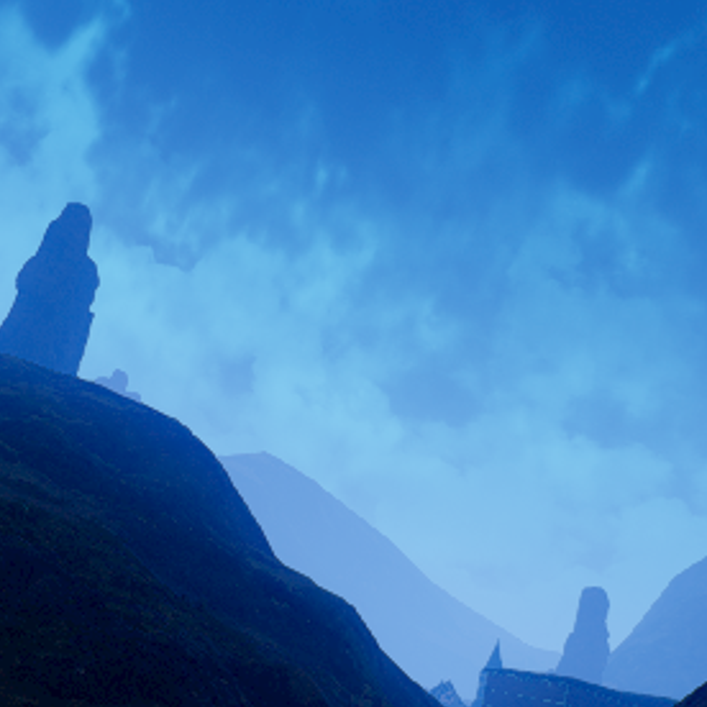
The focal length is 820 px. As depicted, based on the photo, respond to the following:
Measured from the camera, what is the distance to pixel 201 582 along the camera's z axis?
54885mm

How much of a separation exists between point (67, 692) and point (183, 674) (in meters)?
6.87

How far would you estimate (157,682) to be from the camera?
29435 mm

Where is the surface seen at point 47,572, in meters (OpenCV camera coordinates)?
(-12.27, 8.91, 31.18)

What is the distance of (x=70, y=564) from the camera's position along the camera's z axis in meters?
33.9

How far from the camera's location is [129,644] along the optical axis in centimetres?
3018

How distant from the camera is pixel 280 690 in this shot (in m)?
36.7

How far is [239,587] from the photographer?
5714 centimetres

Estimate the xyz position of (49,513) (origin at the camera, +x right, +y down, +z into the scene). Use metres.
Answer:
(-15.48, 8.28, 39.73)

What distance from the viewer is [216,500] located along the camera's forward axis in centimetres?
7091

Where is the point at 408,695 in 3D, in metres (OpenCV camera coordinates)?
(4.12, 27.84, 68.37)

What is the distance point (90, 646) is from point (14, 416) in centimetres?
3678

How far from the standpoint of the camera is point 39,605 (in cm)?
2892

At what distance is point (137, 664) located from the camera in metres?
29.3

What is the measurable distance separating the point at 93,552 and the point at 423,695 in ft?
137

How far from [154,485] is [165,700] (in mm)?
36171
